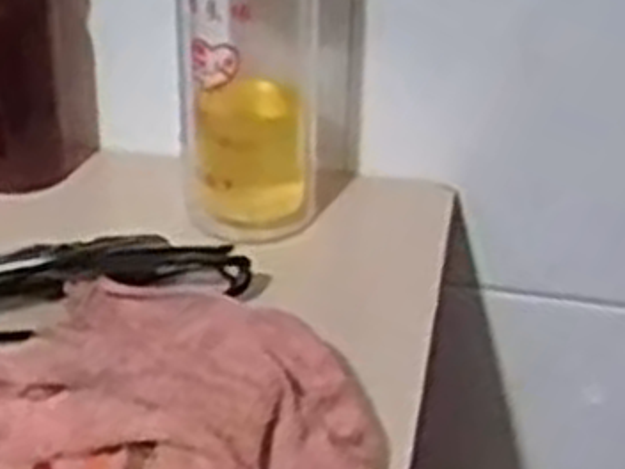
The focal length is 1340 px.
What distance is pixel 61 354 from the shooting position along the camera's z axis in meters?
0.51

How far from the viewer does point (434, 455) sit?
0.80 m

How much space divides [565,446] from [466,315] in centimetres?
11.9

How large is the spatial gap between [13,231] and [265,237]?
13.8 cm

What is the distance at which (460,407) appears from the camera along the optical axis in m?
0.78

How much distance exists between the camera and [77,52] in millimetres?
667

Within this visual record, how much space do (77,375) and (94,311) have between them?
0.07 meters

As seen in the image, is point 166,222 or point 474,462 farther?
point 474,462

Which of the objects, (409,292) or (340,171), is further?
(340,171)

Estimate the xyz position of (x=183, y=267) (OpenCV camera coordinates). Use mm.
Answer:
(-57, 15, 593)

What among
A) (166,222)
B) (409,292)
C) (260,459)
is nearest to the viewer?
(260,459)

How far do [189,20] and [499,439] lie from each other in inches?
13.10

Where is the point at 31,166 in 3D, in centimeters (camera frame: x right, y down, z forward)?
(-15.0, -3.6, 70.6)

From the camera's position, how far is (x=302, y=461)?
1.569 ft

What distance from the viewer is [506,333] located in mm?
743

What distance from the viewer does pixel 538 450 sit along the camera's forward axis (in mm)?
800

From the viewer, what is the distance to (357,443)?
495 millimetres

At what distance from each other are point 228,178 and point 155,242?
0.06 m

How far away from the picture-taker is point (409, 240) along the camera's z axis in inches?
25.08

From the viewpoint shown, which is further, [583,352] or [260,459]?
[583,352]

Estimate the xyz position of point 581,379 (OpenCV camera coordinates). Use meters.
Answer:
(0.150, 0.080, 0.765)

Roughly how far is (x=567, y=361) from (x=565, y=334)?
0.80 inches

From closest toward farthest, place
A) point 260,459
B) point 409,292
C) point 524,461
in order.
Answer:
1. point 260,459
2. point 409,292
3. point 524,461
